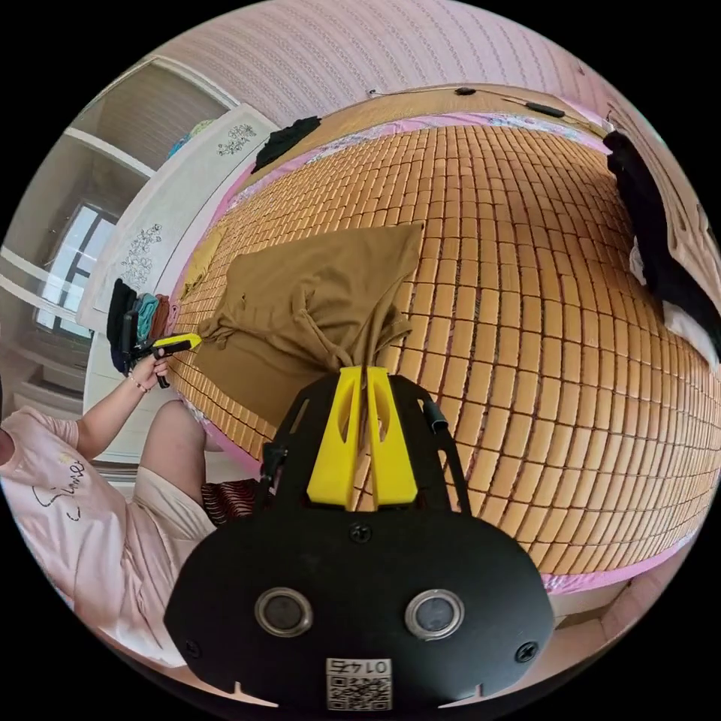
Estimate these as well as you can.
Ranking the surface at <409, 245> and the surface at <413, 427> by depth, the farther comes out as the surface at <409, 245>.
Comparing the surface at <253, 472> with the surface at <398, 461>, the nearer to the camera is the surface at <398, 461>.
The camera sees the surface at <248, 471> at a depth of two hundred sixty-eight millimetres.
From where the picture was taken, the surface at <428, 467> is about sixty-five millimetres away.
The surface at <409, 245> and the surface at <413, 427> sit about two hundred nineteen millimetres from each other.
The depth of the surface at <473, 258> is one hundred eighty-eight millimetres.
